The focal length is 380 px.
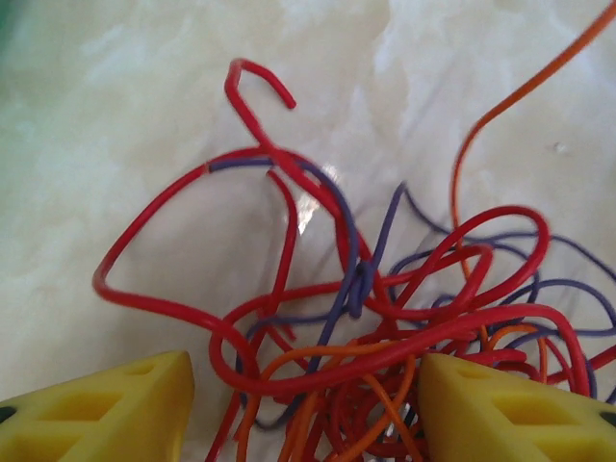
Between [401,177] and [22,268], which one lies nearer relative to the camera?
[22,268]

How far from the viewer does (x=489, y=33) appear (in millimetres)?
130

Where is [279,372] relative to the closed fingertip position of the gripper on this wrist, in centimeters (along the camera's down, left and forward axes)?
(0.4, 0.7, 1.0)

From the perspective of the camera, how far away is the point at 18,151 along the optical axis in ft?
0.327

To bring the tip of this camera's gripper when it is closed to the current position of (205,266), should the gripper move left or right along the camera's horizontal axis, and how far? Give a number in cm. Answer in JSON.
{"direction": "left", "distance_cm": 2.8}

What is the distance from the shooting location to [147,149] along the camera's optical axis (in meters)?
0.106

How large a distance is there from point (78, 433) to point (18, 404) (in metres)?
0.017

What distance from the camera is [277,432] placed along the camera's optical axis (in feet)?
0.339

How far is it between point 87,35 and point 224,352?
0.097m

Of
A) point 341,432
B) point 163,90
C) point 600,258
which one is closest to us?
point 341,432

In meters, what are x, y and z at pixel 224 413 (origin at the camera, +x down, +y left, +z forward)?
(0.049, 0.021, 0.102)

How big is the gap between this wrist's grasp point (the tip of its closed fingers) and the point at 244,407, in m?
0.021

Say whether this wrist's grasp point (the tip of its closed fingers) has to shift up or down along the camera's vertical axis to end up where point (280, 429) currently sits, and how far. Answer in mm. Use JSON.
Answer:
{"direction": "down", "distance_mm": 19}

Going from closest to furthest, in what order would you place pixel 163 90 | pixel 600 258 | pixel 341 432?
pixel 341 432 → pixel 163 90 → pixel 600 258

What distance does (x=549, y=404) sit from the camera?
0.224ft

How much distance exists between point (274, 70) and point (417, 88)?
47mm

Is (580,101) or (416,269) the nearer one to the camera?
(416,269)

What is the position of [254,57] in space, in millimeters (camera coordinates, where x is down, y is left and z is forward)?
(-54, 14, 114)

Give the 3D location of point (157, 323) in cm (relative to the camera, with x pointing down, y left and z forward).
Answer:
(2.4, 3.9, 10.1)

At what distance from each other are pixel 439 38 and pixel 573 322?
0.344 ft

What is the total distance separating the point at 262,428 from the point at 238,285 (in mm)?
40

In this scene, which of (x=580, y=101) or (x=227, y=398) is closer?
(x=227, y=398)

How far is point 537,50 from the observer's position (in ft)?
0.435

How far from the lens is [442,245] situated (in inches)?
4.14

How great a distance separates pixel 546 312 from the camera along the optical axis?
3.24 inches

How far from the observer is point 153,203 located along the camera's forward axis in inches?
4.07

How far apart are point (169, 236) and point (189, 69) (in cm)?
4.9
